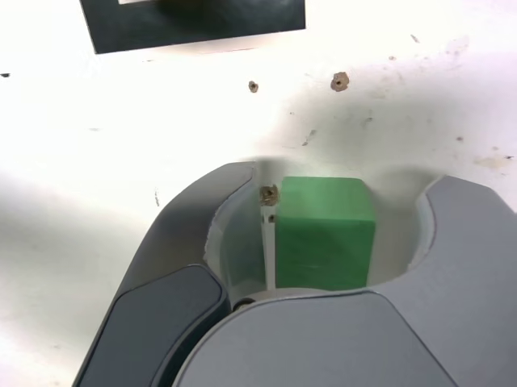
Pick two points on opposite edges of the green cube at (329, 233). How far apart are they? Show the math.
True span ≈ 3.9 cm
Edges: (276, 231), (374, 235)
Span in the image = sqrt((374 - 276)^2 + (235 - 231)^2) = 98 px
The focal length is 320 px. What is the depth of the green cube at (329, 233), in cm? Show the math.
Distance from the camera = focal length * true span / span in the image = 320 * 3.9 / 98 = 12.7 cm
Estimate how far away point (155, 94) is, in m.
0.151
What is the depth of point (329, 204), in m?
0.134
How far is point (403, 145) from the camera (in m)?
0.147
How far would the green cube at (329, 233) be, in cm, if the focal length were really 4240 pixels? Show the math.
Distance from the camera = focal length * true span / span in the image = 4240 * 3.9 / 98 = 168.7 cm
